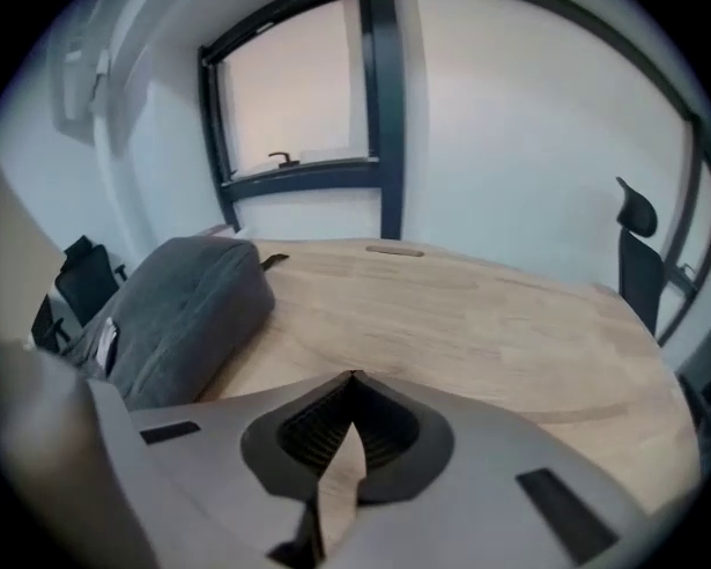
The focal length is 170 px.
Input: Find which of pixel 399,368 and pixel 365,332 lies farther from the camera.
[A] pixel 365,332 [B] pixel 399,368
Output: A
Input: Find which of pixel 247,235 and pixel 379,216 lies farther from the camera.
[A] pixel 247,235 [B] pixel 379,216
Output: A
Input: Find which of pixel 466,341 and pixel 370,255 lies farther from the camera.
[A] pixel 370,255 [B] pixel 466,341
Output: A
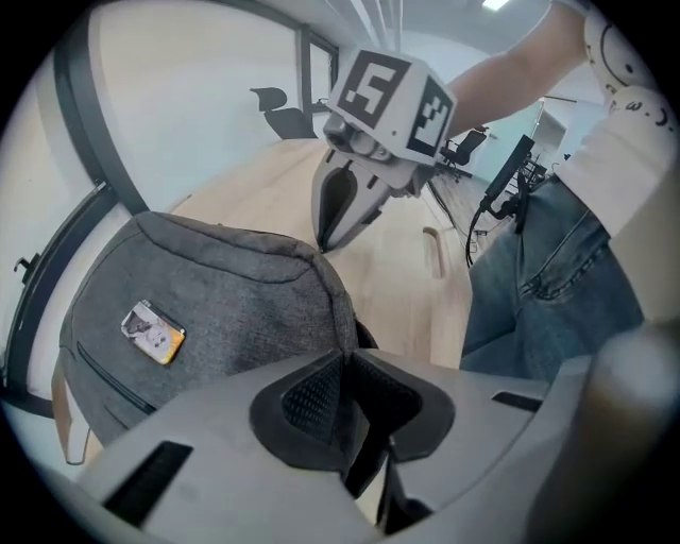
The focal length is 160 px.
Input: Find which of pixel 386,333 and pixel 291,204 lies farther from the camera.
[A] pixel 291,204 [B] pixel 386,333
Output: A
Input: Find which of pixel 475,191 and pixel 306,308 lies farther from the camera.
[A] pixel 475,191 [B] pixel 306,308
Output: A
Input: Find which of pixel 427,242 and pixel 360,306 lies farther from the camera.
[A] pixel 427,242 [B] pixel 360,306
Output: A
